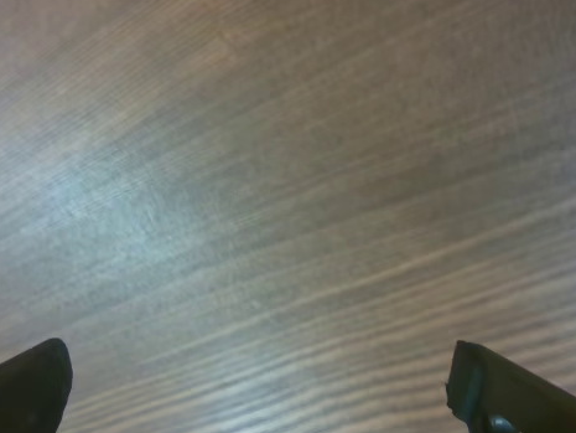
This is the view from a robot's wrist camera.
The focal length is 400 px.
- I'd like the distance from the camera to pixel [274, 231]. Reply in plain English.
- The camera is separated from pixel [274, 231] by 200 mm.
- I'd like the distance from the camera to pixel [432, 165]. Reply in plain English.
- The camera is separated from pixel [432, 165] by 180 mm.
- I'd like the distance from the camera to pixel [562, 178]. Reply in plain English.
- The camera is separated from pixel [562, 178] by 171 mm.
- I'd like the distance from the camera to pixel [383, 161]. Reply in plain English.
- The camera is separated from pixel [383, 161] by 184 mm.
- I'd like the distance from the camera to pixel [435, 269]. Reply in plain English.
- The camera is separated from pixel [435, 269] by 189 mm.
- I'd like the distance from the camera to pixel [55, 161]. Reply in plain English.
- The camera is separated from pixel [55, 161] by 217 mm.
